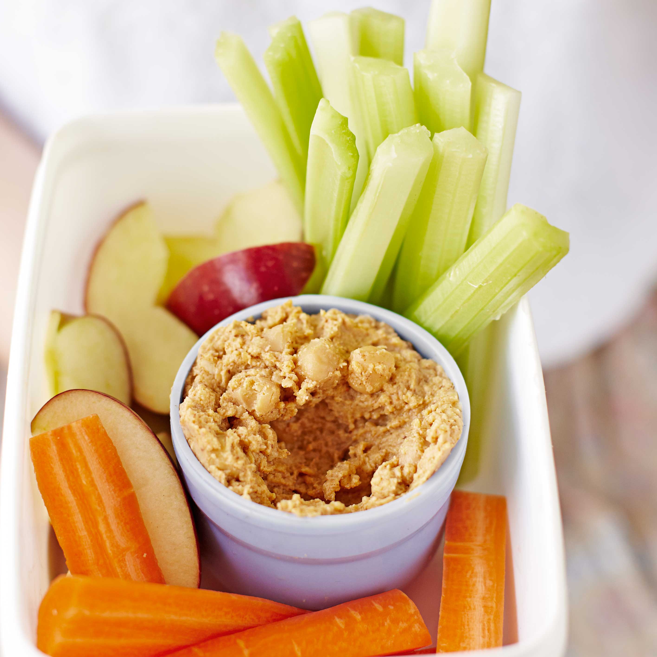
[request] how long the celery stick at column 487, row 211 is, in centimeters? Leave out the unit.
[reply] 10.5
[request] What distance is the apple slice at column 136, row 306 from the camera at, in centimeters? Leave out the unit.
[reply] 30.8
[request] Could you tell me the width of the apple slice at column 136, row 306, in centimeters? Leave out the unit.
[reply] 2.0
